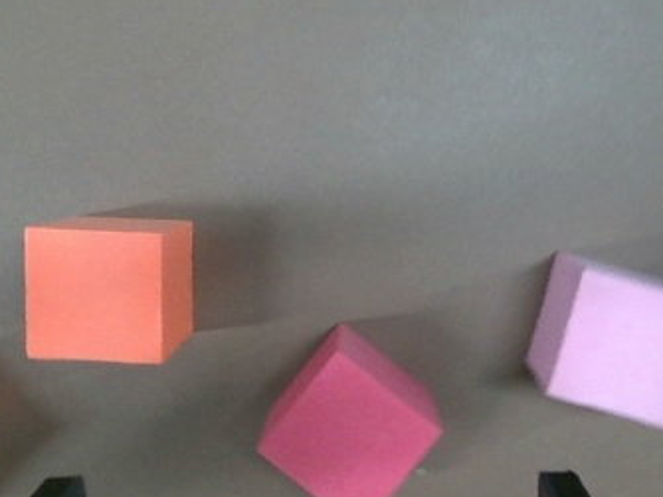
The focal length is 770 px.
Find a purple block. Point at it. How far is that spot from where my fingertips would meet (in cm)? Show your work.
Where the fingertips would meet: pixel (314, 482), depth ≈ 16.4 cm
Purple block: pixel (630, 343), depth ≈ 33.4 cm
Ahead = object depth - fingertip depth = 33.4 - 16.4 = 17.0 cm
Right of the fingertips ≈ 12.7 cm
Down from the fingertips ≈ 0.2 cm
Straight-line distance = √(ahead² + right² + down²) = √(17.0² + 12.7² + 0.2²) = 21.2 cm
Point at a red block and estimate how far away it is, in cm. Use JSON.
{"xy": [347, 426], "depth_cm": 34.0}
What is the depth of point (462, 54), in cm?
38.4
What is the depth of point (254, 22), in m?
0.387
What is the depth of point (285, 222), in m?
0.393
